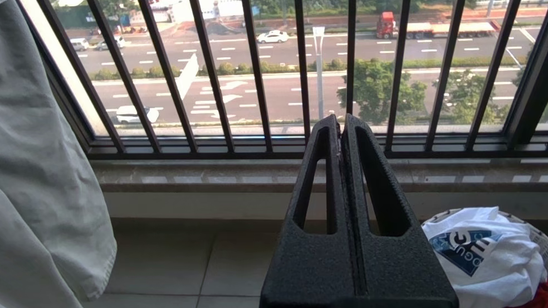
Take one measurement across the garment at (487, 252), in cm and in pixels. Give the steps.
Actual size ≈ 23.9 cm
Endpoints: (467, 208), (511, 305)
Size in the image = √((511 - 467)² + (305 - 208)²) = 107 px
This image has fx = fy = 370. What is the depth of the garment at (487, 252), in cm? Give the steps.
Distance = focal length × actual size / size in the image = 370 × 23.9 / 107 = 82.6 cm
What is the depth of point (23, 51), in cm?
55.0
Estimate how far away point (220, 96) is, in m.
1.058
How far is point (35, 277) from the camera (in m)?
0.550
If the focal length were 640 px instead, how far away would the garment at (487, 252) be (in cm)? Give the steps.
Distance = focal length × actual size / size in the image = 640 × 23.9 / 107 = 143.0 cm
